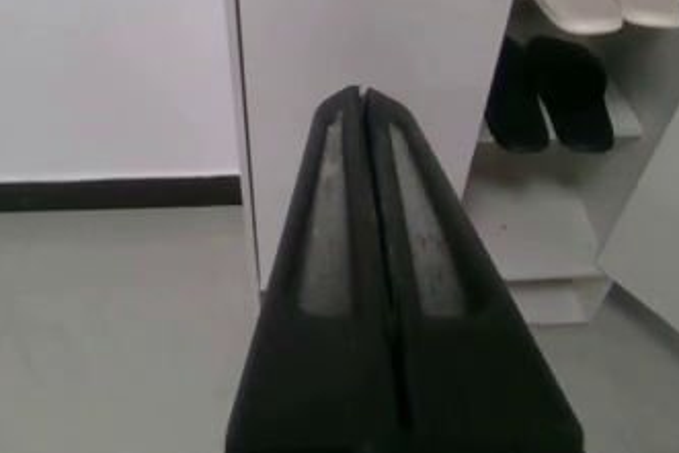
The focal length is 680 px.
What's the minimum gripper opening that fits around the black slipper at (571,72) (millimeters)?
91
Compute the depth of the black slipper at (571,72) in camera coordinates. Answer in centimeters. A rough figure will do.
92
